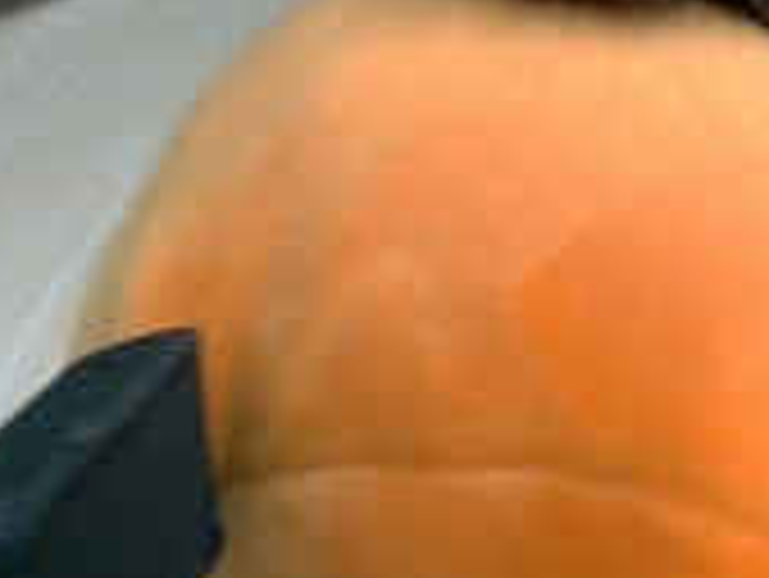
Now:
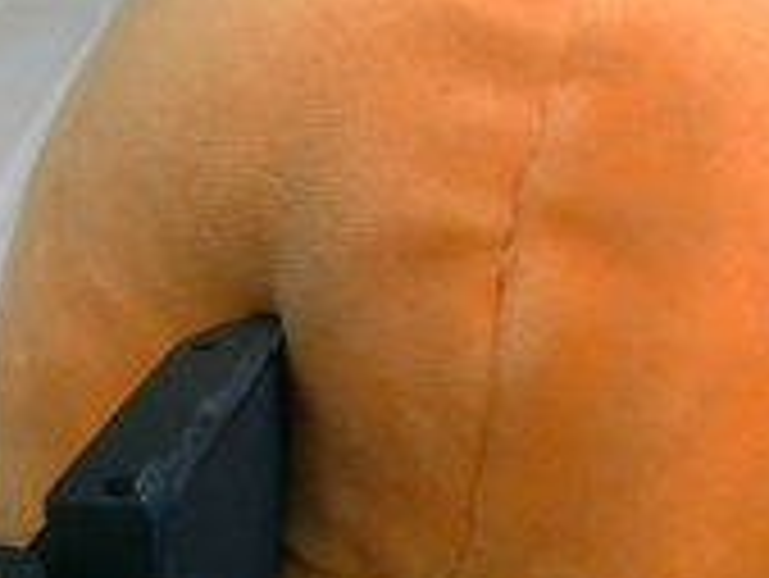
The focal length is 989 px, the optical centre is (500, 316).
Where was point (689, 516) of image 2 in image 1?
out of view
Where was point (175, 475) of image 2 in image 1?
on the gripper
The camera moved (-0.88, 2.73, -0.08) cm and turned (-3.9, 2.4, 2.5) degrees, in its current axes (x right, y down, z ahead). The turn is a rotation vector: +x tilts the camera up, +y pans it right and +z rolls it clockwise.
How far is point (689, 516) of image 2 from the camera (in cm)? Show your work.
In image 1: out of view, so can't triangulate
Depth: about 8.2 cm
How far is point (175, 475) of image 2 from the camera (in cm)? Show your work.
In image 1: it moves with the camera, so can't triangulate
Depth: about 6.5 cm
